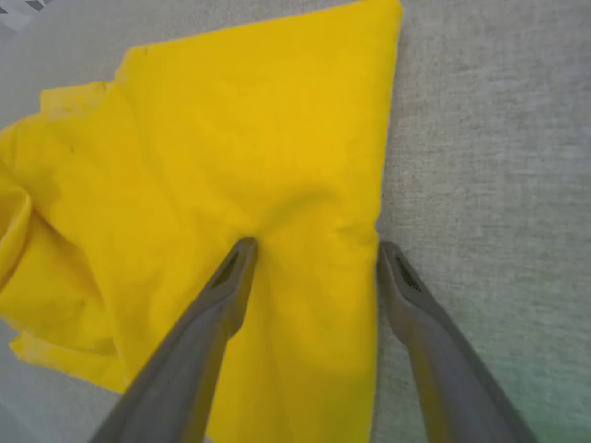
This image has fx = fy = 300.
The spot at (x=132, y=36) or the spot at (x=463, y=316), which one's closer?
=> The spot at (x=463, y=316).
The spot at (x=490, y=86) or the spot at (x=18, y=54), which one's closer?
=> The spot at (x=490, y=86).
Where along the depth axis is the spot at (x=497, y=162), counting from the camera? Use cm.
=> 8.3 cm.
